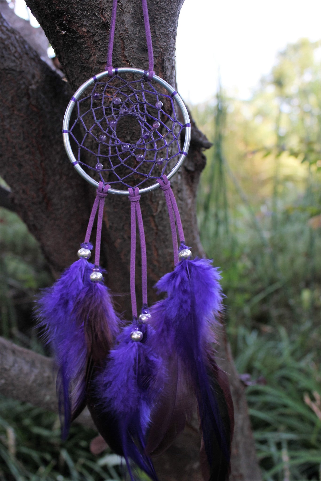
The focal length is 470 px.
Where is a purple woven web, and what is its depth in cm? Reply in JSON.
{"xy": [133, 128], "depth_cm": 29.2}
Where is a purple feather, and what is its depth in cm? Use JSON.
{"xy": [193, 336], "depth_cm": 26.5}
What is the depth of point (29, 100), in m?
0.326
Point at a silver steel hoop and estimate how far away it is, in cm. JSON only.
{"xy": [78, 96], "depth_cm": 28.4}
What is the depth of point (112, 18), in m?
0.266
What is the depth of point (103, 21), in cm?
27.2
